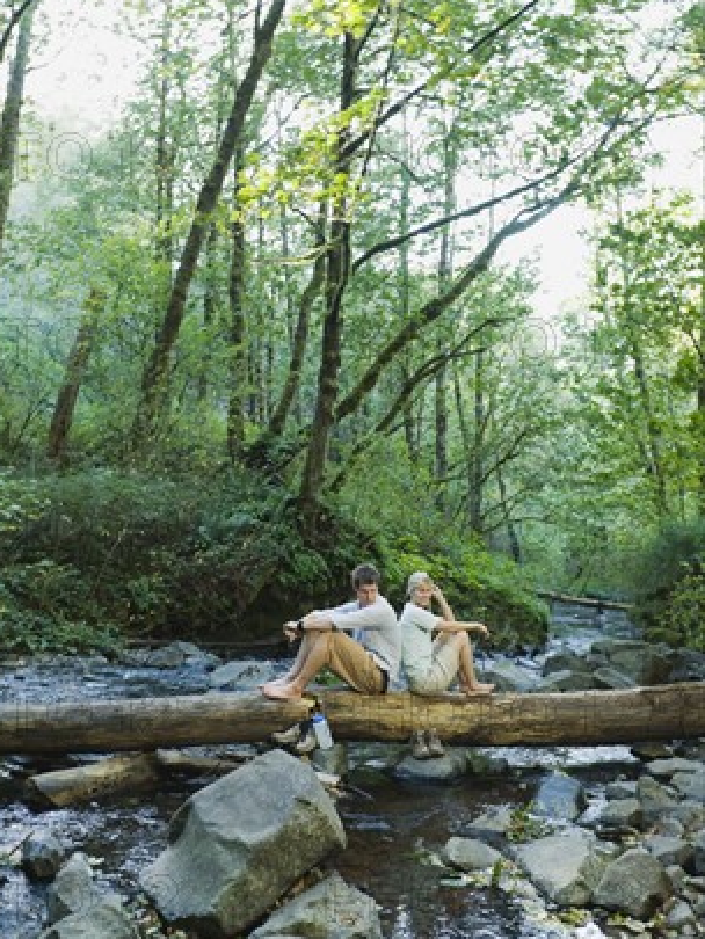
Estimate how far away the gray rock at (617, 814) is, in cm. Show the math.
Opposite edges: (599, 814), (642, 814)
Actual span ≈ 31.8 cm
Apparent span = 642 − 599 = 43 px
Focal length ≈ 1010 px
Distance from the camera = focal length × actual span ÷ apparent span = 1010 × 31.8 ÷ 43 = 746.9 cm
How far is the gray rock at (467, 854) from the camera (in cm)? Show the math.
Opposite edges: (441, 850), (499, 861)
Actual span ≈ 38.2 cm
Apparent span = √((499 − 441)² + (861 − 850)²) = 59 px
Distance from the camera = focal length × actual span ÷ apparent span = 1010 × 38.2 ÷ 59 = 653.9 cm
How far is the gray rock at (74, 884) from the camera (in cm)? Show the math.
Opposite edges: (73, 854), (72, 914)
Actual span ≈ 32.1 cm
Apparent span = √((73 − 72)² + (914 − 854)²) = 60 px
Distance from the camera = focal length × actual span ÷ apparent span = 1010 × 32.1 ÷ 60 = 540.4 cm
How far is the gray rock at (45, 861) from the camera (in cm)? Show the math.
Opposite edges: (42, 832), (42, 884)
Actual span ≈ 30.1 cm
Apparent span = 884 − 832 = 52 px
Distance from the camera = focal length × actual span ÷ apparent span = 1010 × 30.1 ÷ 52 = 584.6 cm
